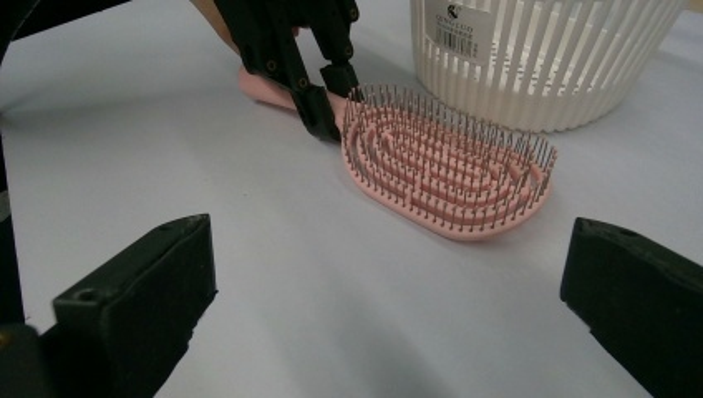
Is pixel column 214, row 219 at less than 500 mm from the camera? True or false?
true

Please report the distance between the lens and the brush at column 448, row 166.
around 199 mm

What's the distance to the basket at column 538, row 57 from the camera position?
around 195 mm

Tell me how far into the scene pixel column 198, row 337 sits, measured from the camera.
around 170 mm

how far is the basket at column 538, row 57 from the brush at column 448, row 166 in real life
around 77 mm

